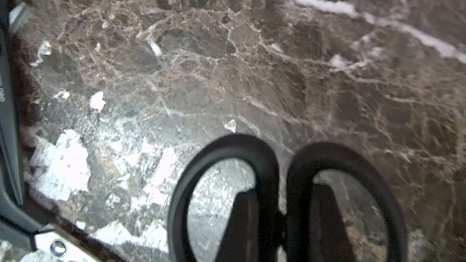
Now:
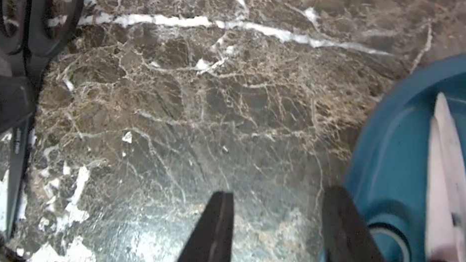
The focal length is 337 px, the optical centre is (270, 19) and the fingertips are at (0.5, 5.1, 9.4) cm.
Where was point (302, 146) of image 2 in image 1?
[438, 173]
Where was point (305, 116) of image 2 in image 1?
[449, 143]
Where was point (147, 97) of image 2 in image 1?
[261, 84]
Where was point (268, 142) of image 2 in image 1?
[402, 162]
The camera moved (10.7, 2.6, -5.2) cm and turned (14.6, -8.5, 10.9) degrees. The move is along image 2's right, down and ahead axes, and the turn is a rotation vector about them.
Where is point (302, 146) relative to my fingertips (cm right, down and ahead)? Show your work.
Same point in image 1: (438, 173)
Lens distortion: small
With the camera's turn undone = (438, 173) rotated by (-14.6, 8.5, -10.9) degrees = (587, 265)
Parallax in x = 587 - 302 = 285 px
Pixels from centre = 587 - 270 = 317 px
Depth = (focal length · move right - pixels from centre · move ahead) / parallax = (337 · 10.7 - 317 · (-5.2)) / 285 = (3605.9 - (-1648.4)) / 285 = 5254.3 / 285 = 18.4 cm
Right of the camera ≈ 1.7 cm
Down from the camera ≈ 6.5 cm
Offset = (right, down, depth) - fingertips = (1.7, 6.5, 18.4) - (0.5, 5.1, 9.4) = (1.2, 1.4, 9.0) cm
Would the fingertips close on that exact spot? no
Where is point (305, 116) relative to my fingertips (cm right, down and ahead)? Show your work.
Same point in image 1: (449, 143)
Lens distortion: small
With the camera's turn undone = (449, 143) rotated by (-14.6, 8.5, -10.9) degrees = (586, 221)
Parallax in x = 586 - 305 = 281 px
Pixels from centre = 586 - 270 = 316 px
Depth = (focal length · move right - pixels from centre · move ahead) / parallax = (337 · 10.7 - 316 · (-5.2)) / 281 = (3605.9 - (-1643.2)) / 281 = 5249.1 / 281 = 18.7 cm
Right of the camera ≈ 1.9 cm
Down from the camera ≈ 5.0 cm
Offset = (right, down, depth) - fingertips = (1.9, 5.0, 18.7) - (0.5, 5.1, 9.4) = (1.4, -0.1, 9.3) cm
Would the fingertips close on that exact spot? no
